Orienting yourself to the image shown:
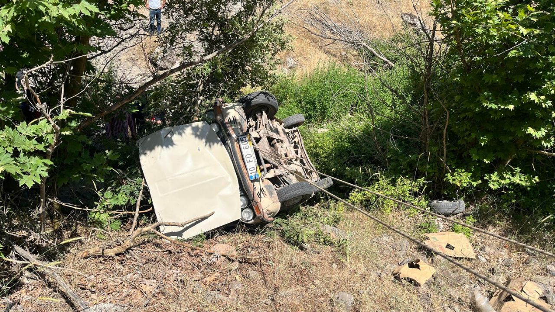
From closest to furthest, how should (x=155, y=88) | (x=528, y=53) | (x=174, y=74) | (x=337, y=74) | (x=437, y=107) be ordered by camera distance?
(x=528, y=53) < (x=437, y=107) < (x=155, y=88) < (x=174, y=74) < (x=337, y=74)

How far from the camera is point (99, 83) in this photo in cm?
667

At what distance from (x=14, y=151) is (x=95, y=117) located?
2.79 feet

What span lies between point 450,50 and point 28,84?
4.82 meters

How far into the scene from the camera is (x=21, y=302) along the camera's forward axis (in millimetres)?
3959

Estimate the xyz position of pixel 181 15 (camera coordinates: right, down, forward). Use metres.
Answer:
(-1.64, -2.42, 6.99)

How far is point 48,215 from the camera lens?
4.80 m

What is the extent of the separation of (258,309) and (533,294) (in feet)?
9.63

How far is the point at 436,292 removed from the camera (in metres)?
4.39

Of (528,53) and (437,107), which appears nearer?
(528,53)

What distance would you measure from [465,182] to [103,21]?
498 cm

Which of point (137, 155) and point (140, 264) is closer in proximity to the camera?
point (140, 264)

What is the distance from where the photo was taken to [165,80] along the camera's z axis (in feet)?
23.8

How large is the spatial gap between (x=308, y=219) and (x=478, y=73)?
2.90 metres

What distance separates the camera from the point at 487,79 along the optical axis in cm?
495

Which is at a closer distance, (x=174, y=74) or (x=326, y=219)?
(x=326, y=219)

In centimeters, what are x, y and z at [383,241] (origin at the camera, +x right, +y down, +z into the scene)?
(140, 112, 534)

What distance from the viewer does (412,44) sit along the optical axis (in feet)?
18.2

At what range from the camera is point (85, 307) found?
149 inches

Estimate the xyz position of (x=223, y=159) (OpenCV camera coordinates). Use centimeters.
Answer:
(-69, 5, 516)

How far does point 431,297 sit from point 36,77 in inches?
202

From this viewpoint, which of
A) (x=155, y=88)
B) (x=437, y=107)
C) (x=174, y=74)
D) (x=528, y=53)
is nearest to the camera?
(x=528, y=53)

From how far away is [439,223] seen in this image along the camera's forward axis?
5730mm
